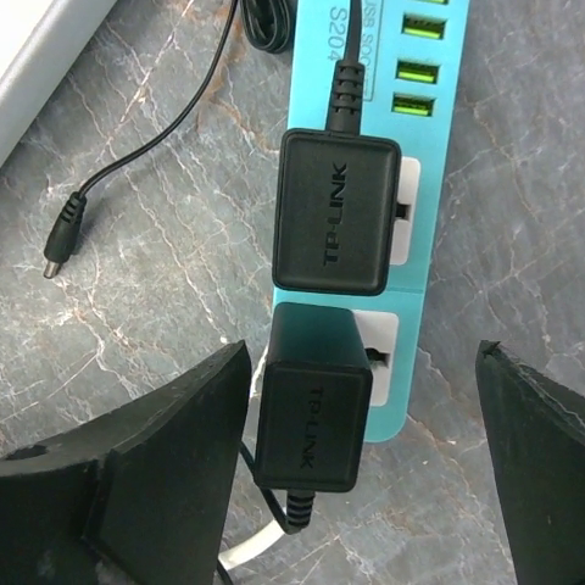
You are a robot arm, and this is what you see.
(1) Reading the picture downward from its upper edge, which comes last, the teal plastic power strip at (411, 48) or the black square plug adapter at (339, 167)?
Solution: The black square plug adapter
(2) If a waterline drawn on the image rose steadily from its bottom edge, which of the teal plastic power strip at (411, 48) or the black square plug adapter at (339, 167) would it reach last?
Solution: The teal plastic power strip
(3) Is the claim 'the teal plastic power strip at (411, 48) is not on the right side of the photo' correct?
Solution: No
